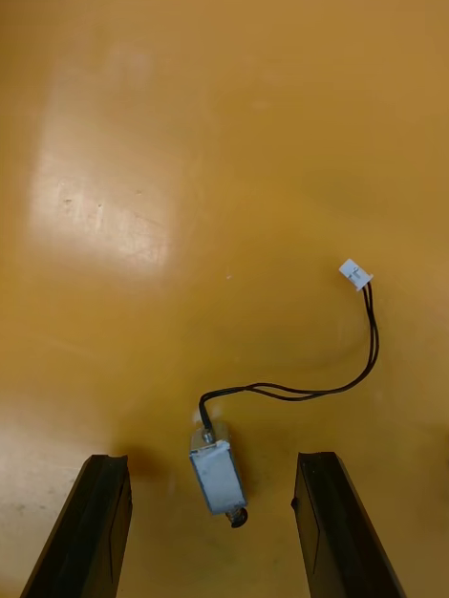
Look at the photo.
Could you estimate how far the spot at (76, 93) is from the camera? Roughly is fine. Say it as you would aloud. Ten centimetres.
Let me know the depth of the spot at (32, 50). Roughly is fine. Say it as you would aloud. Ten centimetres.
camera to the spot at (339, 144) distance pls
Roughly is fine. Say it as you would aloud. Ten centimetres.
Give me the range from the camera to the spot at (255, 491). Roughly is fine. Say it as you would aloud. Eleven centimetres.
what depth is the spot at (291, 21) at
Roughly is fine. Say it as you would aloud. Ten centimetres.
distance camera the spot at (18, 308)
Roughly is fine. Say it as you would aloud. Eleven centimetres.
